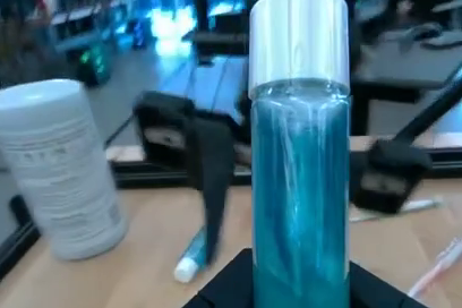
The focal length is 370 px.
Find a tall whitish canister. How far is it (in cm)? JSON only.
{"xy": [39, 116], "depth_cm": 38.5}
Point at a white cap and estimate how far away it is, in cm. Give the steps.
Pixel: (298, 25)
Edge pixels: (250, 41), (348, 39)
Apparent span = √((348 − 250)² + (41 − 39)²) = 98 px
True span ≈ 2.3 cm
Distance = focal length × true span / apparent span = 370 × 2.3 / 98 = 8.7 cm
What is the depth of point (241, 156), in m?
0.235
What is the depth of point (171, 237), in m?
0.510
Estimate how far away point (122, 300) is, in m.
0.418
